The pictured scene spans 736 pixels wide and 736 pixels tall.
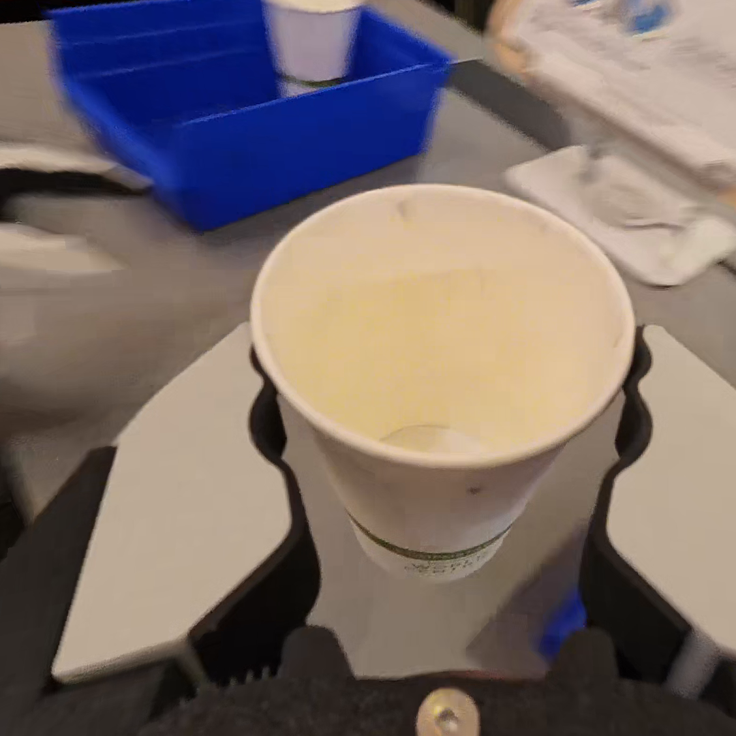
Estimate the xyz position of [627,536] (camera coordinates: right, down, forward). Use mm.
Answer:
(36, 23, 67)

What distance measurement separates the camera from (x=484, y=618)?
0.930ft

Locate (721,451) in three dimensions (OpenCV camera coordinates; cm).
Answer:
(5.8, 1.4, 7.7)

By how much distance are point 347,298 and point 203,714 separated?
0.12 m

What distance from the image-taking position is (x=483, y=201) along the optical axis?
0.472 ft

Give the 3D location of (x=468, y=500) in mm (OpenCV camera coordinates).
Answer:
(24, 30, 117)

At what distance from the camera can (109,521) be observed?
0.08 metres

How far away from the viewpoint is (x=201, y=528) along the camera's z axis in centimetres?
7.7

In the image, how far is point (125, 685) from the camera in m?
0.06

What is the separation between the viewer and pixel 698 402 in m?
0.09

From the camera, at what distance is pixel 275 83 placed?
63.2 centimetres

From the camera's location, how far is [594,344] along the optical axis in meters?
0.12

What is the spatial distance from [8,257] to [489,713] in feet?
0.88

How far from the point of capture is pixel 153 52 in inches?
21.58

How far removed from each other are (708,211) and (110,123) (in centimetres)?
60.7
